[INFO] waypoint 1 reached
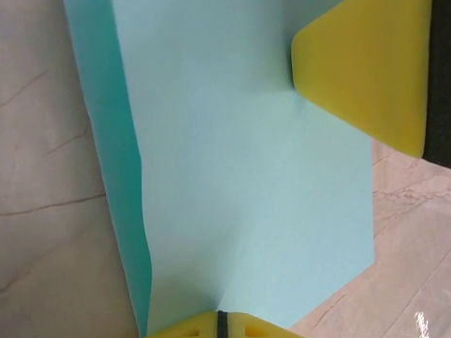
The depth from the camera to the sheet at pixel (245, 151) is 9.1 centimetres.
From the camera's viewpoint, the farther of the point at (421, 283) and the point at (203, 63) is the point at (421, 283).
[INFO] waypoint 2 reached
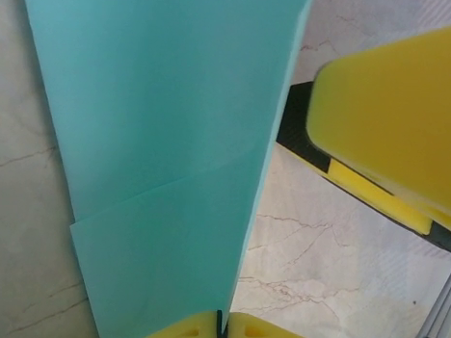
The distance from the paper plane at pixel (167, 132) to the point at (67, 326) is 4.8 centimetres.
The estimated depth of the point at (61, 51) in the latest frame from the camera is 7.4 centimetres.
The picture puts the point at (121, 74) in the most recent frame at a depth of 7.9 centimetres.
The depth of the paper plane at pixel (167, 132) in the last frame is 8.3 centimetres.
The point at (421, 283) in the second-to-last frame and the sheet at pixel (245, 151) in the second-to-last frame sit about 13.3 centimetres from each other.
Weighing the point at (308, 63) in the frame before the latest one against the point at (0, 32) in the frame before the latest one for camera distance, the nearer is the point at (0, 32) in the frame before the latest one.
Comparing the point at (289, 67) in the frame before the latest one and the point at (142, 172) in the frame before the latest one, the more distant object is the point at (289, 67) in the frame before the latest one.
